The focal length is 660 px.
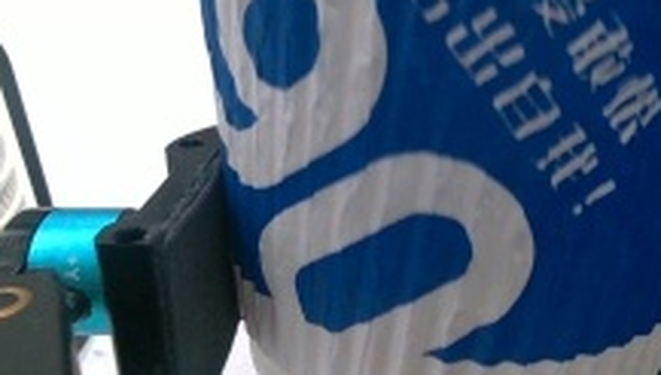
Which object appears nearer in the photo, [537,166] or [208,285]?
[537,166]

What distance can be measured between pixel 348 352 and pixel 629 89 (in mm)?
44

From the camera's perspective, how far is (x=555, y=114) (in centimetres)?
6.3

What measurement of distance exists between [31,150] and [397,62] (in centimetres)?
26.4

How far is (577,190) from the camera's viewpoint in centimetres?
6.7

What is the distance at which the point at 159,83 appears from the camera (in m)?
0.47

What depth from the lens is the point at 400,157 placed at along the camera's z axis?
6.8 cm

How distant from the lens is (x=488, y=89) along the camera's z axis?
0.06 metres

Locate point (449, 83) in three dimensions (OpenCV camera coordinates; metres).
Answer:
(0.012, -0.010, 0.063)

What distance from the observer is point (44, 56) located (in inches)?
19.41

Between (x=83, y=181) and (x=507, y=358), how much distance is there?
0.35 meters

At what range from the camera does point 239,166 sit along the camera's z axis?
82mm

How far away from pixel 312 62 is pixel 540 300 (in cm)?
3.6

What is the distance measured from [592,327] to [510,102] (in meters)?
0.03

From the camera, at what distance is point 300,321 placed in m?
0.08

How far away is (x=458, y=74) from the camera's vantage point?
0.06 m

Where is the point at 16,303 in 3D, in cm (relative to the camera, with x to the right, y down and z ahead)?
(-3.2, 1.2, 7.2)

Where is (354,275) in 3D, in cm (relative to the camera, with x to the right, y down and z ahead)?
(0.3, 1.0, 7.7)

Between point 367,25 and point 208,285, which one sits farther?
point 208,285

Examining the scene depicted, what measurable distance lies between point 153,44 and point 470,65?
0.48 metres
